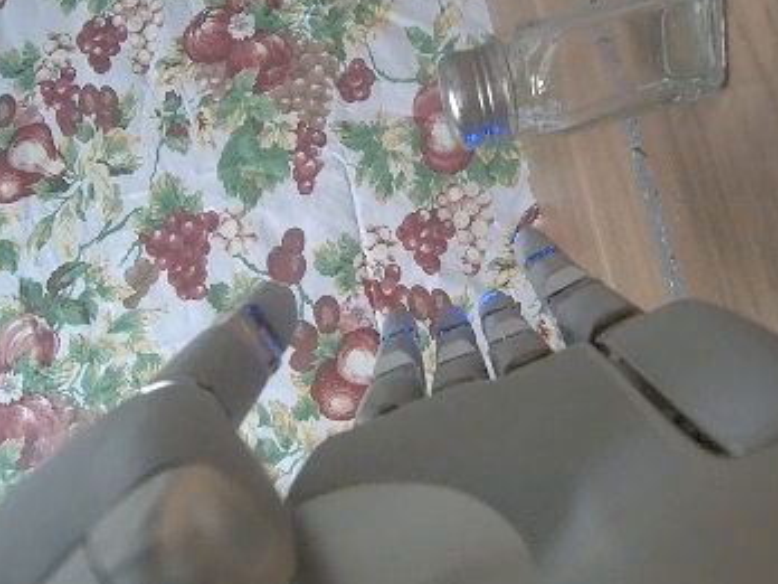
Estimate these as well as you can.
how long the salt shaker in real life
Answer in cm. 10.1 cm
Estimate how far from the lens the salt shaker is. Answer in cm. 17.2 cm
